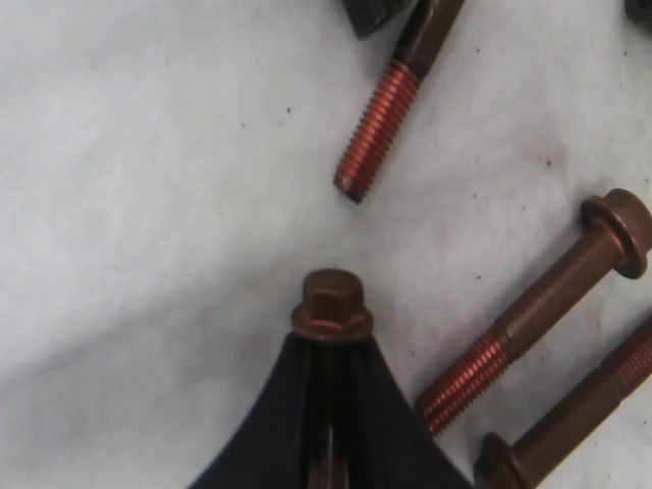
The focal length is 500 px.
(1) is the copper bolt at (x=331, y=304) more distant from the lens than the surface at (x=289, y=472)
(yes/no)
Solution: yes
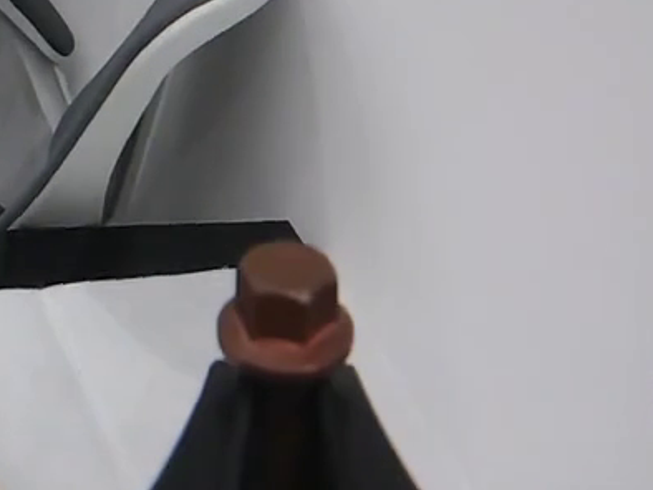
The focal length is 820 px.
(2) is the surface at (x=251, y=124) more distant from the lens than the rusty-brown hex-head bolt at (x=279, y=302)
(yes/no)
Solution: yes
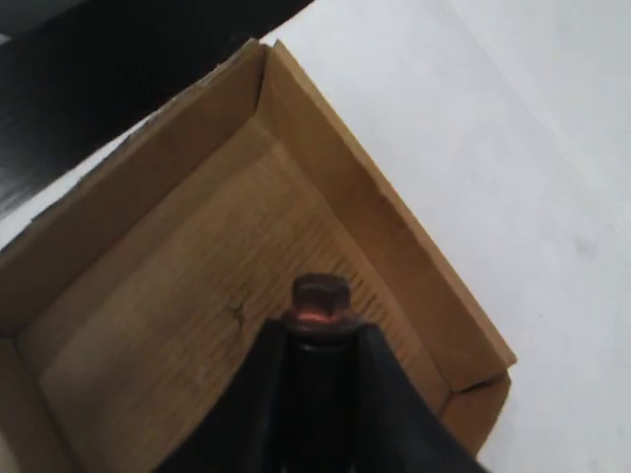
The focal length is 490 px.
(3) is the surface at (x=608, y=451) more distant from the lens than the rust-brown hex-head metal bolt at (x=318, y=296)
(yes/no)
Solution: yes
